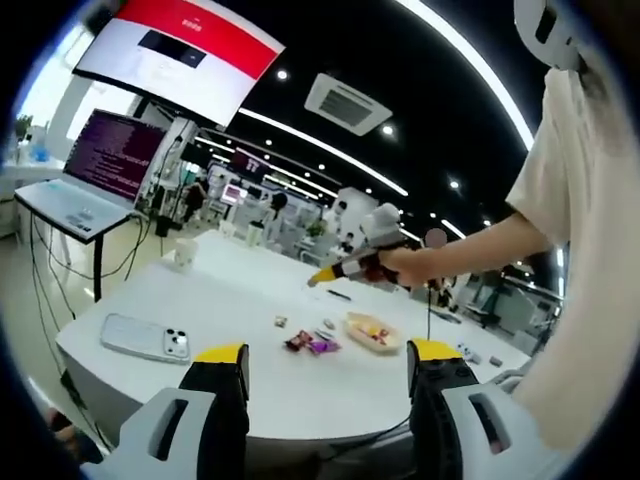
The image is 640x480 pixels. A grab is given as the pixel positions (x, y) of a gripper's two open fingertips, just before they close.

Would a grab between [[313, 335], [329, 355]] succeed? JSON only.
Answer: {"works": true}

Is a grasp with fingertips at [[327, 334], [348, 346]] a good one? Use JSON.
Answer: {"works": false, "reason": "slips"}

